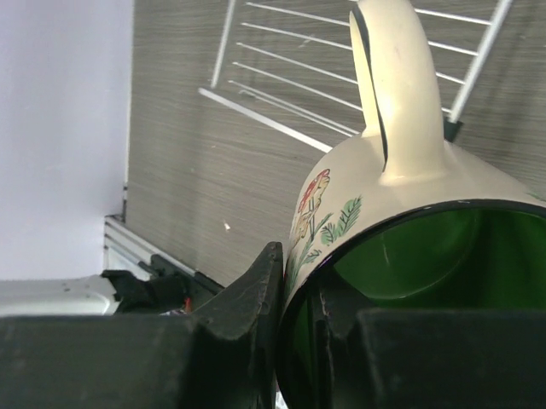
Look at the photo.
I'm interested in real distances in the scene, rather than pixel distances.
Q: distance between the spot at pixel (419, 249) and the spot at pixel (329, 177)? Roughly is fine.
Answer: 0.08 metres.
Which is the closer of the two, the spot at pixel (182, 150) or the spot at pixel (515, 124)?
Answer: The spot at pixel (515, 124).
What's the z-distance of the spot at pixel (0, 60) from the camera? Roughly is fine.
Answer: 0.66 metres.
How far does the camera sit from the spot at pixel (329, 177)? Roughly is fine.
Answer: 0.13 metres.
